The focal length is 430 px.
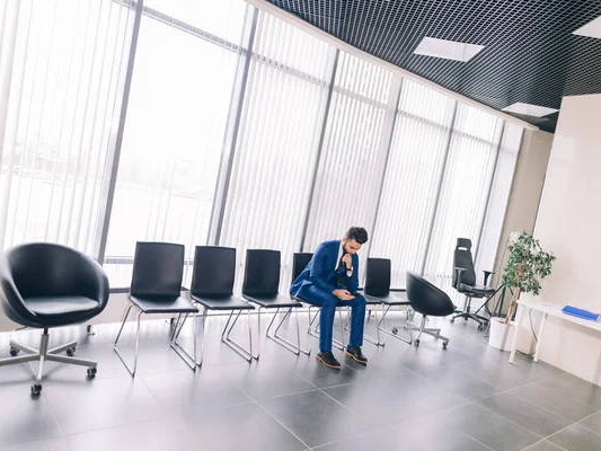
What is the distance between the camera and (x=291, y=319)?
18.3 ft

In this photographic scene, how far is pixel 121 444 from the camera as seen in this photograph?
246cm

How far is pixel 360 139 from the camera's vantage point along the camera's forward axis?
5.90 meters

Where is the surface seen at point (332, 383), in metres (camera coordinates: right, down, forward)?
(0.28, 1.39, 3.79)

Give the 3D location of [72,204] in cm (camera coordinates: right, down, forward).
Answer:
(-200, -18, 383)

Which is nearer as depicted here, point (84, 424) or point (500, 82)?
point (84, 424)

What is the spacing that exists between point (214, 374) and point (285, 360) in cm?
82

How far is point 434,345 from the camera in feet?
18.0

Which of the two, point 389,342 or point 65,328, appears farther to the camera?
point 389,342

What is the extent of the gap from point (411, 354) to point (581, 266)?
2420mm

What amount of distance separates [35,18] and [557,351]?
6.55 m

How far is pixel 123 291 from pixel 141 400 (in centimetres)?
153

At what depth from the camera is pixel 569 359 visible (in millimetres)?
5313

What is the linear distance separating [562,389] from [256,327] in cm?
343

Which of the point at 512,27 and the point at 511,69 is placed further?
the point at 511,69

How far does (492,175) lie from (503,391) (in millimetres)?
4690

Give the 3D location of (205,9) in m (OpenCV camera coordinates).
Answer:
(-0.95, -2.16, 4.34)

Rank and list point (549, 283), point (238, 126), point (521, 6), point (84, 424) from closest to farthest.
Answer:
point (84, 424), point (521, 6), point (238, 126), point (549, 283)

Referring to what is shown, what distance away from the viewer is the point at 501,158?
312 inches

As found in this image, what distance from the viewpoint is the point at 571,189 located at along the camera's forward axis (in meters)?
5.51

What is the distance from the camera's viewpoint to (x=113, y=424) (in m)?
2.65

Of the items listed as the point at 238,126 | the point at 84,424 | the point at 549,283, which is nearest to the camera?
the point at 84,424

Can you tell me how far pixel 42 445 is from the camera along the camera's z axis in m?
2.34
